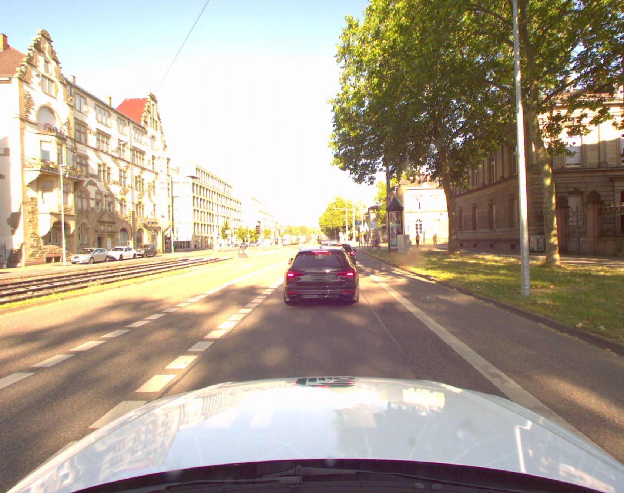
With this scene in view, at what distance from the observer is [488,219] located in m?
30.3

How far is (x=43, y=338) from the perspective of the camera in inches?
237

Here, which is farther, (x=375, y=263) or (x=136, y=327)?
(x=375, y=263)

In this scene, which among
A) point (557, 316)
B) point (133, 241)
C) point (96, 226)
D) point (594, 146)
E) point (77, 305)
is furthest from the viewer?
point (133, 241)

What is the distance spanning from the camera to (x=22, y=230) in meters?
31.4

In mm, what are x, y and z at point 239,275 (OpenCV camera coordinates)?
(-3367, 1315, 16879)

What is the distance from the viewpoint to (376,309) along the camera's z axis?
8.02 meters

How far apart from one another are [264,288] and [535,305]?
25.9 ft

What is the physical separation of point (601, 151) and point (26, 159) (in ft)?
148

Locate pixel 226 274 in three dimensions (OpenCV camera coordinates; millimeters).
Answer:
(-4101, 1315, 17516)

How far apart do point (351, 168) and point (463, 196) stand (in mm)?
15900

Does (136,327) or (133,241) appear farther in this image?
(133,241)

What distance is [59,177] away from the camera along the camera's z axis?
1355 inches

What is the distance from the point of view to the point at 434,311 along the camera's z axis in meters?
7.57

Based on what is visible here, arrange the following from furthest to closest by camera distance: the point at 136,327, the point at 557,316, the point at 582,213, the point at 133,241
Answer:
the point at 133,241 → the point at 582,213 → the point at 136,327 → the point at 557,316

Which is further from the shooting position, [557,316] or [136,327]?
[136,327]

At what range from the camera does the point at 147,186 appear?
53.6 metres

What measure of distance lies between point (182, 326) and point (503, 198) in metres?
27.6

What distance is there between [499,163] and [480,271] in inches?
745

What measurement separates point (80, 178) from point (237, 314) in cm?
3741

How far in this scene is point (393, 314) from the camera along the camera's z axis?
24.5ft

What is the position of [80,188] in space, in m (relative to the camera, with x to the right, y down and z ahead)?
(-24.85, -6.16, 39.20)

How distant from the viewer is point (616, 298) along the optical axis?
6.92 metres
